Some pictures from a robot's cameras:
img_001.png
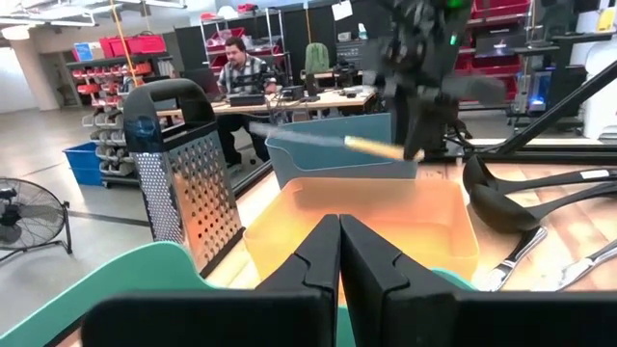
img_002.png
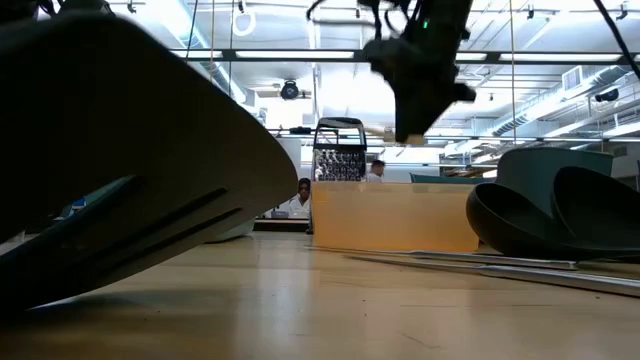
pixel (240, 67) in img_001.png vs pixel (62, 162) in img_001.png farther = pixel (62, 162) in img_001.png
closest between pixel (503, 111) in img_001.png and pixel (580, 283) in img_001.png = pixel (580, 283) in img_001.png
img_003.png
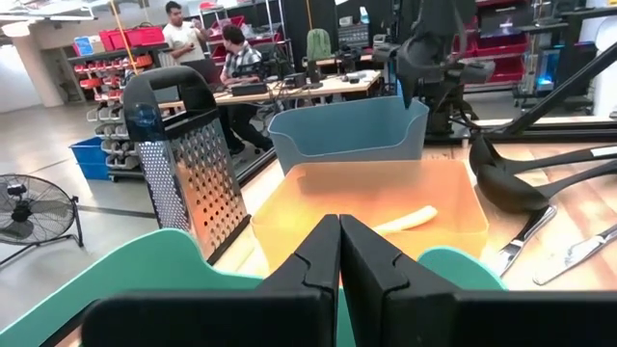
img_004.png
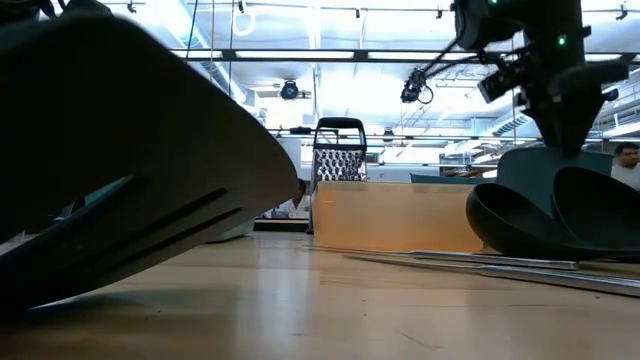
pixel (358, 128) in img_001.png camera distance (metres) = 0.66
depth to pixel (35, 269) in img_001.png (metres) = 1.97
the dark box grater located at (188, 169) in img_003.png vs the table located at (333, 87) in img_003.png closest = dark box grater
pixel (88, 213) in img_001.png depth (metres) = 2.69
